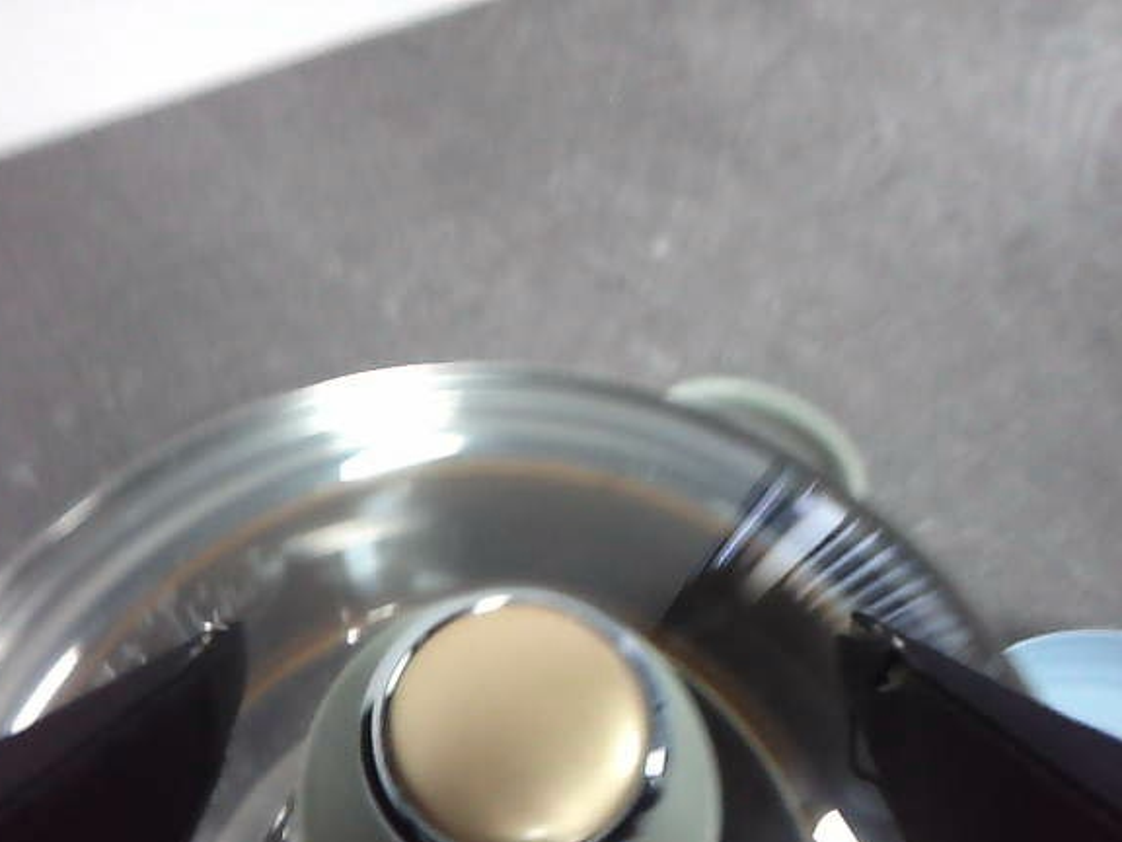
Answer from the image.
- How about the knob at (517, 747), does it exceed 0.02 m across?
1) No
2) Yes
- 2)
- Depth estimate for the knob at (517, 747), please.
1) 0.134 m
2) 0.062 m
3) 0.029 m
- 1)
